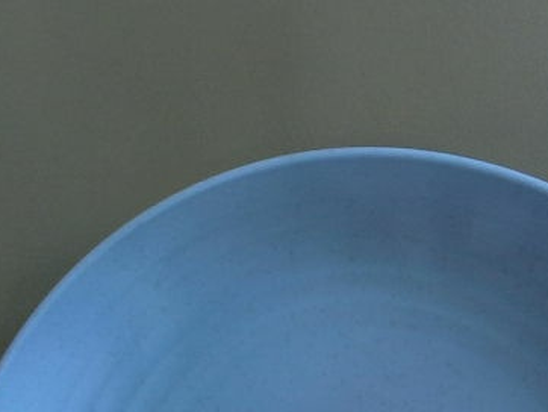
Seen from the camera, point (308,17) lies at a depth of 0.232 m.
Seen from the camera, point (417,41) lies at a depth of 0.222 m.
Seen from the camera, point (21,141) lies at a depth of 0.248 m.
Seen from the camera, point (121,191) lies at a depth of 0.236 m.
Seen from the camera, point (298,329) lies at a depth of 0.208 m.
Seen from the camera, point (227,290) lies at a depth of 0.209 m.
